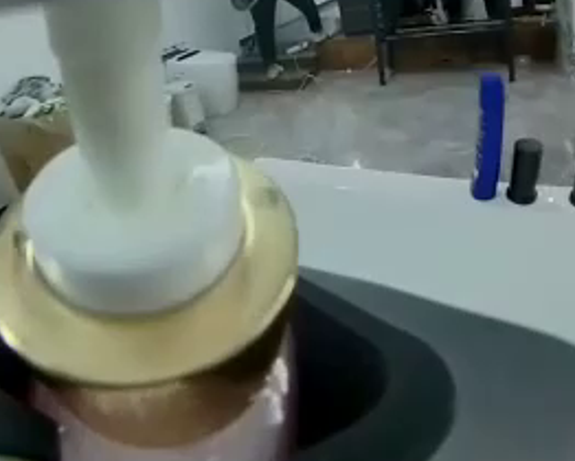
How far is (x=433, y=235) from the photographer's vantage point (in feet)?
1.608

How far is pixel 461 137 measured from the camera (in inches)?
66.90

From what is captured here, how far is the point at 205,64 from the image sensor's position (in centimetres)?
220.7

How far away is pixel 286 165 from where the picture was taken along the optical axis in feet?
2.263

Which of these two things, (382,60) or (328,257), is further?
(382,60)

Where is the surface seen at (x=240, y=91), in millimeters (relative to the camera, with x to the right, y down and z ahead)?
(-408, -1284, 2899)

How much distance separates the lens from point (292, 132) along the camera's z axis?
2.049 metres

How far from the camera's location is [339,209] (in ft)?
1.861

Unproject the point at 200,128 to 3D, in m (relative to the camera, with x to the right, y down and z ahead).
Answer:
(-0.600, -0.703, 2.213)

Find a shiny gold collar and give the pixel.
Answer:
[141, 315]

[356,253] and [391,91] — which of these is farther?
[391,91]

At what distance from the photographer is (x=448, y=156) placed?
1.598 meters

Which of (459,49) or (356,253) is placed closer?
(356,253)

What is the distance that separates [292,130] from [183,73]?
1054mm

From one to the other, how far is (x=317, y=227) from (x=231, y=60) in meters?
2.179

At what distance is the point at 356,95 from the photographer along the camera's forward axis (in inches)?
92.58

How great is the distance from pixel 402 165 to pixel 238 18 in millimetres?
2784

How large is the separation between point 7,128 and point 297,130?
170.0 cm
